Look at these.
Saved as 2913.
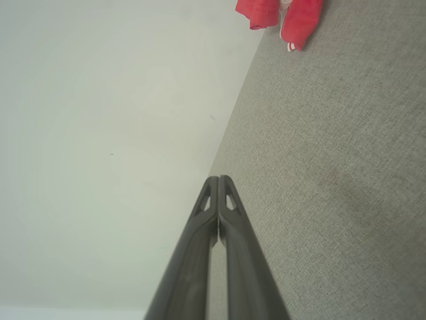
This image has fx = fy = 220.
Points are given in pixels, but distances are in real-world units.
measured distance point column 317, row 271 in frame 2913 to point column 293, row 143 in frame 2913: 118 mm
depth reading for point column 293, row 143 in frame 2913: 212 mm
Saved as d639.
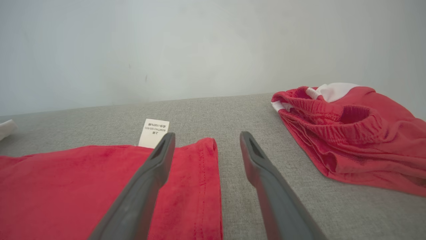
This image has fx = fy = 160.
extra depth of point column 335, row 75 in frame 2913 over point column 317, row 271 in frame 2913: 37 mm
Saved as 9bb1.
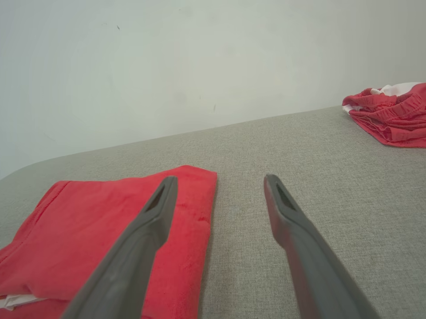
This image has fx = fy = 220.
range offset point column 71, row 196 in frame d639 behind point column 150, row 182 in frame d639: 70 mm
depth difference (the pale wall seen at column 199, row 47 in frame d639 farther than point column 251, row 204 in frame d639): 278 mm
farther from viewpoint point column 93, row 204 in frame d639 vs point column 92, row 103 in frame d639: point column 92, row 103 in frame d639
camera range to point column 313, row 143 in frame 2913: 184 mm
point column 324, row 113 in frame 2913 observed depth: 182 mm
